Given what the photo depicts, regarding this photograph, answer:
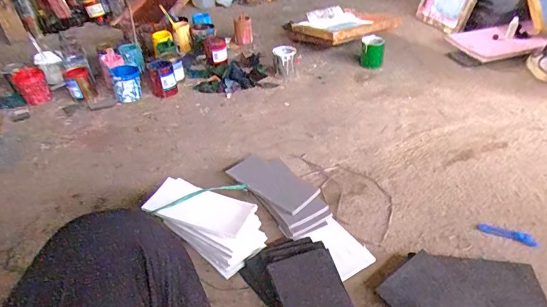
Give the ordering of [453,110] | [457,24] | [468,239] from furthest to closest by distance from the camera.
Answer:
1. [457,24]
2. [453,110]
3. [468,239]

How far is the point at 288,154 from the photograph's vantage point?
1262 mm

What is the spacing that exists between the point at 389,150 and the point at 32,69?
56.78 inches

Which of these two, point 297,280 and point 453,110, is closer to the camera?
point 297,280

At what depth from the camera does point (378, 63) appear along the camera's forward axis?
1.704 metres

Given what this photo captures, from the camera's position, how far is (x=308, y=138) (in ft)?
4.342

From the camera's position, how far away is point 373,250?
37.24 inches

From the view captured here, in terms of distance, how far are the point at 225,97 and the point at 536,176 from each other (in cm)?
114.0

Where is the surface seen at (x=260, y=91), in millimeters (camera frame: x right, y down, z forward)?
(-56, -268, 1591)

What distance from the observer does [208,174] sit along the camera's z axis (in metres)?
1.196

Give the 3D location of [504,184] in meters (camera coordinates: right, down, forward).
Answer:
(0.672, 0.089, 1.078)

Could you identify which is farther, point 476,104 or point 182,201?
point 476,104

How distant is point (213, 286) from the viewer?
0.887 m

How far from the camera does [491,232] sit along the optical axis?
0.959 meters

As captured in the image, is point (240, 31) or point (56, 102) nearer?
point (56, 102)

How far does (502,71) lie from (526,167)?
0.632 m

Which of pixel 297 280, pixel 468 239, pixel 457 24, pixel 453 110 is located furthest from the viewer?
pixel 457 24

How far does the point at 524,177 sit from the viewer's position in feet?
3.604

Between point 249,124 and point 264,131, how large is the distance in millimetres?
76

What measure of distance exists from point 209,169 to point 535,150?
105.6 cm

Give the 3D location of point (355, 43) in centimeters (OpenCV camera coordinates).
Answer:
(38.6, -52.0, 174.5)

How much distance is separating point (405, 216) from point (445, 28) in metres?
1.302

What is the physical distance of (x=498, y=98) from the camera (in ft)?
4.697
